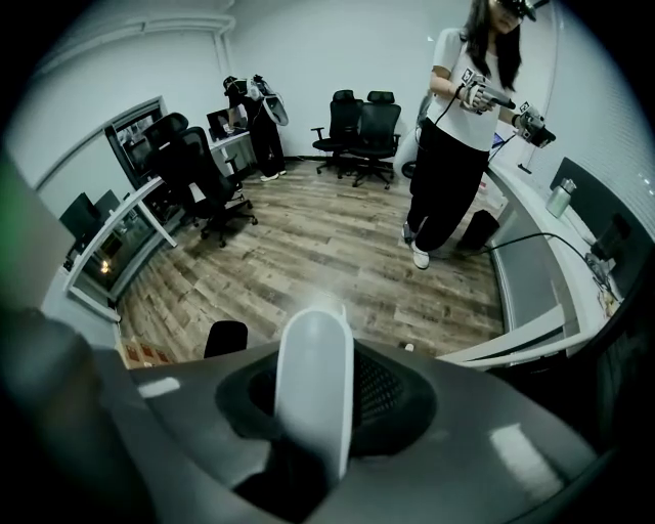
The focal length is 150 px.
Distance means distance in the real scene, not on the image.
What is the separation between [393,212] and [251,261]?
55.60 inches

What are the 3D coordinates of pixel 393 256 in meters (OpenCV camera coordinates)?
(0.515, -0.061, 1.119)

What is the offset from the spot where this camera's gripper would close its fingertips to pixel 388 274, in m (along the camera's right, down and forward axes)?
(0.442, 0.020, 0.923)

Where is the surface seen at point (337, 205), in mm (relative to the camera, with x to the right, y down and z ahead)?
(122, -628, 1578)

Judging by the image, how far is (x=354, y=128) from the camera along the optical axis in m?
1.515

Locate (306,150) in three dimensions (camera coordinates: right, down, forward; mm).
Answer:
(-354, -2094, 2473)

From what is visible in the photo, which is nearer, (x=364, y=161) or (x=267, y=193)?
(x=267, y=193)

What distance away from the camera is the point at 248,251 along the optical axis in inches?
50.40

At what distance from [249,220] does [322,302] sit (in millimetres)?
1254

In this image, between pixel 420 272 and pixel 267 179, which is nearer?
pixel 420 272

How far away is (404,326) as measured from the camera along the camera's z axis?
810mm

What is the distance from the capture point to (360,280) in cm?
102.1

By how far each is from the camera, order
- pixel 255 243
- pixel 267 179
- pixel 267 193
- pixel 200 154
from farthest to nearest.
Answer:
pixel 267 179, pixel 267 193, pixel 255 243, pixel 200 154

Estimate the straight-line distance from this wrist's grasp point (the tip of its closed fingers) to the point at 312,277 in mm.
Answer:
963

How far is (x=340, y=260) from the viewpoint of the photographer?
1.134 metres

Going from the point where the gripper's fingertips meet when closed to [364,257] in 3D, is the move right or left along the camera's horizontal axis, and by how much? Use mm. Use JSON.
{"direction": "right", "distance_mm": 299}

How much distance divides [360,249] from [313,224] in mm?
511

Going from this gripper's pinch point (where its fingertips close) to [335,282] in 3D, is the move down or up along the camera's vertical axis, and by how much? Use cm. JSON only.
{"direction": "down", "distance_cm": 7.2}

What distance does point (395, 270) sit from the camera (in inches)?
41.06

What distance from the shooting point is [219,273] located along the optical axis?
1.155 meters

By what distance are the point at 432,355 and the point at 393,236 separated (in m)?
0.927

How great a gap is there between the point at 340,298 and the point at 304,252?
1.566 ft

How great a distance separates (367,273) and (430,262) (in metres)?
0.517

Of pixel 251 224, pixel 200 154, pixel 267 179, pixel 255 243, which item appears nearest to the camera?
pixel 200 154

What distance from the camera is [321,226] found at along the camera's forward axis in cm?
138.3

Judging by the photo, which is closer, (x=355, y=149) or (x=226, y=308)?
(x=226, y=308)

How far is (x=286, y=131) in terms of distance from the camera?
7.400ft
